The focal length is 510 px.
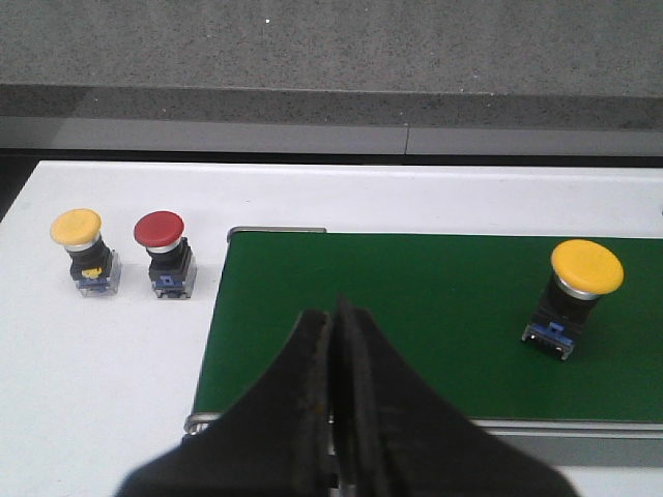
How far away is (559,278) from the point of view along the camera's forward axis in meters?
0.300

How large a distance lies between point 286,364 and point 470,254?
32.3 cm

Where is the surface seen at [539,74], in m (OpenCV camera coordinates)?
(0.213, -0.156, 0.527)

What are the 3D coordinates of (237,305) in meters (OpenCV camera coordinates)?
(-0.067, 0.057, 0.360)

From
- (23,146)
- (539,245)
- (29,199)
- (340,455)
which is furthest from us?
(23,146)

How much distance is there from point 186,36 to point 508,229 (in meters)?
0.409

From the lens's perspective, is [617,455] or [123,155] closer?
[617,455]

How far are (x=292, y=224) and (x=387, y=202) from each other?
0.337 ft

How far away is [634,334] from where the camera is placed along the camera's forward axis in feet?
1.125

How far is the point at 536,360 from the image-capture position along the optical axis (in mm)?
330

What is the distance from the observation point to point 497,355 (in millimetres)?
332

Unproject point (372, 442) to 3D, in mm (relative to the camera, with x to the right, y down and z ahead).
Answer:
(5, 29, 69)

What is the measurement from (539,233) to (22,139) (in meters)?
0.557

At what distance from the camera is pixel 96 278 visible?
0.425 metres

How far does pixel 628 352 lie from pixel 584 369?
34 mm

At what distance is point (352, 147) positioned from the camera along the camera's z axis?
22.25 inches

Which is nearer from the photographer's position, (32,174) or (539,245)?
(539,245)

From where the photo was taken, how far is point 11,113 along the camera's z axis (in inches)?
21.09

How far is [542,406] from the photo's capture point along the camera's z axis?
1.014 ft

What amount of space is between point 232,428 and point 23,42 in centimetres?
63.8

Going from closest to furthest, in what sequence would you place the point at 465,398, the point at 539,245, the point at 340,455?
1. the point at 340,455
2. the point at 465,398
3. the point at 539,245

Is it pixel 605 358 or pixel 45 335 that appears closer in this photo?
pixel 605 358

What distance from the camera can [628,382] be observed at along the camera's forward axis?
12.59 inches
